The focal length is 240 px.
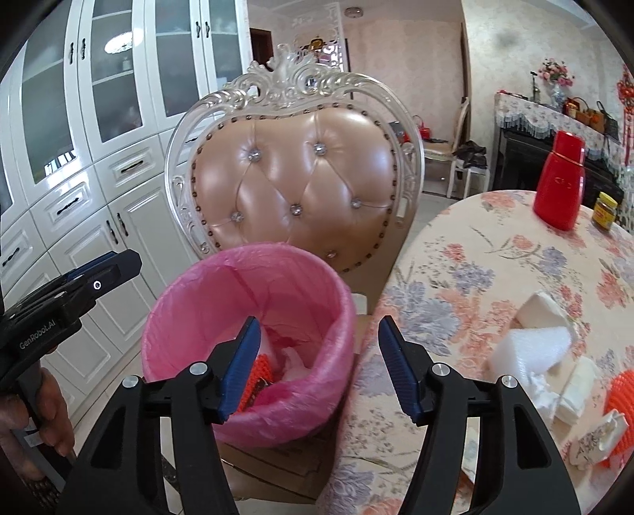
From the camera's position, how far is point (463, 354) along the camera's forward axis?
207mm

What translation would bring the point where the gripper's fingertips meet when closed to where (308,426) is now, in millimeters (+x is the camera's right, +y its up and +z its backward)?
(-10, -99, -39)

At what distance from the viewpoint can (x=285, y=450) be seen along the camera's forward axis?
0.287 metres

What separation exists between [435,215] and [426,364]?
229.6cm

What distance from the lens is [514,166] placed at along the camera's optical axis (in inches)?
58.96

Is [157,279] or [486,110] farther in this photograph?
[486,110]

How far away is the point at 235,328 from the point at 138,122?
1143mm

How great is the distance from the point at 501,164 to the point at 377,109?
6.444 feet

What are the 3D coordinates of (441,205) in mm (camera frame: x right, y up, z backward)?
(1241, 566, -2210)

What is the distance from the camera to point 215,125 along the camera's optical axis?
413 millimetres

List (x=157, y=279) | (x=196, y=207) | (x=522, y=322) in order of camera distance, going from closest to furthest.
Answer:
(x=522, y=322), (x=196, y=207), (x=157, y=279)

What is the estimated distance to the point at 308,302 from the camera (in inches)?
13.65

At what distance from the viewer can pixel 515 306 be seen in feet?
0.782

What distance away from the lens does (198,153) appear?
41.7 centimetres

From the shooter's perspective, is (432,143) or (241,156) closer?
(241,156)

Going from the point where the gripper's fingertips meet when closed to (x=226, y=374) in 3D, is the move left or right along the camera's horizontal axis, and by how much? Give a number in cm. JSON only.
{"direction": "left", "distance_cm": 3.4}

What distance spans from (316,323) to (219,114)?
0.460m

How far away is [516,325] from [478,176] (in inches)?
93.37

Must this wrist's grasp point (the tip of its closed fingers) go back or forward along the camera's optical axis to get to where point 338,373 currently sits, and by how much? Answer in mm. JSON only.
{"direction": "forward", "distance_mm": 54}

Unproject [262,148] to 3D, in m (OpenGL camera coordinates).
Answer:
(-0.105, 0.213, -0.416)

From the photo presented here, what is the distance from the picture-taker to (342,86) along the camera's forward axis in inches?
15.75

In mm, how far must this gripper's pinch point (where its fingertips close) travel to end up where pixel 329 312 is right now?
175

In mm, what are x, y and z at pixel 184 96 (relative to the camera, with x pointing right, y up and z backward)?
(-727, 893, -946)

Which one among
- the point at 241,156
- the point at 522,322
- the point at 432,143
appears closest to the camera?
the point at 522,322

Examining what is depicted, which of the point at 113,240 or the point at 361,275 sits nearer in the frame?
the point at 361,275

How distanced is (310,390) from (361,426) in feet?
0.198

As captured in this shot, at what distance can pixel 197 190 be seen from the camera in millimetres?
443
